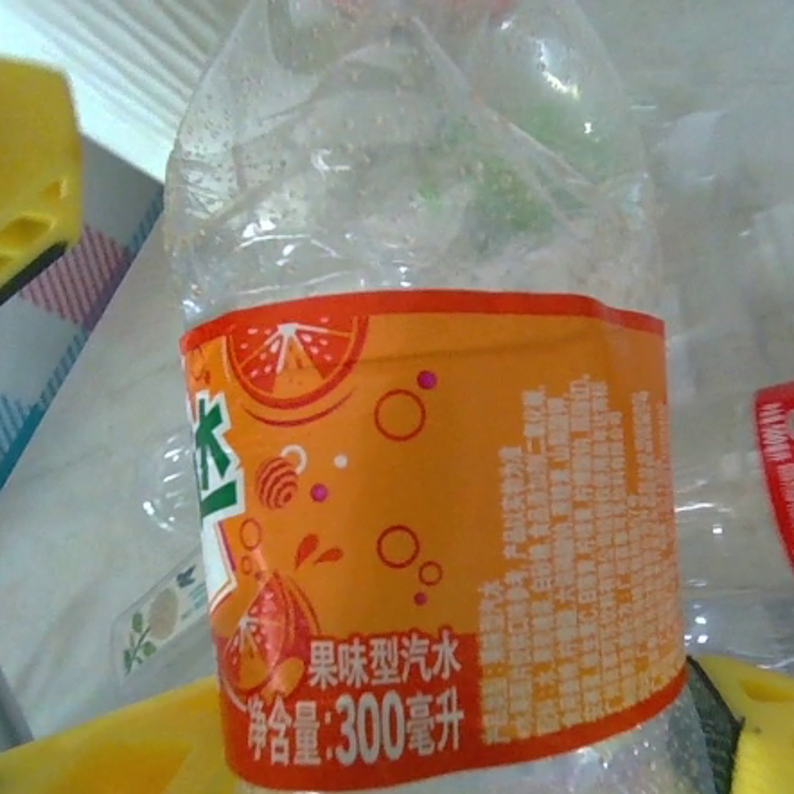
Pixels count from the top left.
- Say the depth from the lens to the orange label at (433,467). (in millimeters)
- 60 mm
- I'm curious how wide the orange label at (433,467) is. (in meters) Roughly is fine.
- 0.05 m
